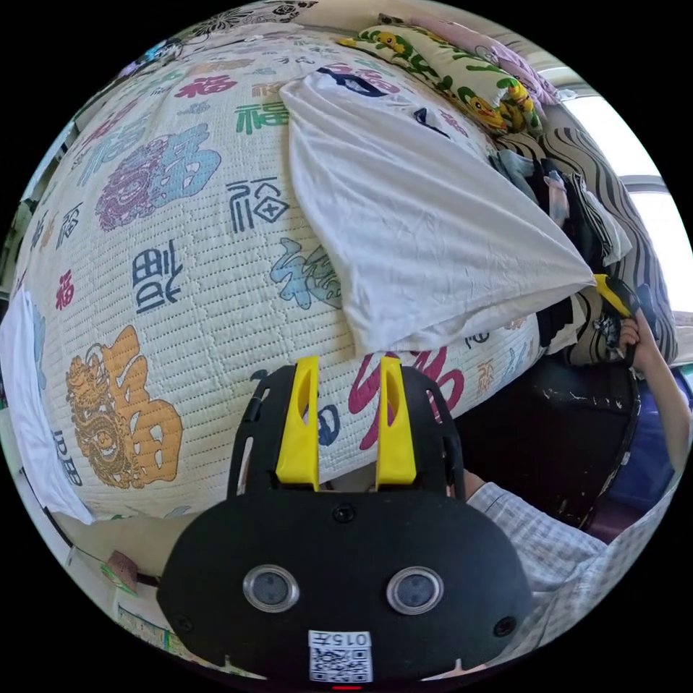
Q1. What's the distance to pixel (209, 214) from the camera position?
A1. 136 millimeters

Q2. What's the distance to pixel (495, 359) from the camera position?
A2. 273 millimeters

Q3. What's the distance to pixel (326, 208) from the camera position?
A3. 172 millimeters

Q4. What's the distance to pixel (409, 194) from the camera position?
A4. 207 millimeters

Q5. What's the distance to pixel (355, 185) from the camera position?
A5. 181 millimeters

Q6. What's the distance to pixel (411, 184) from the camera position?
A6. 208 millimeters

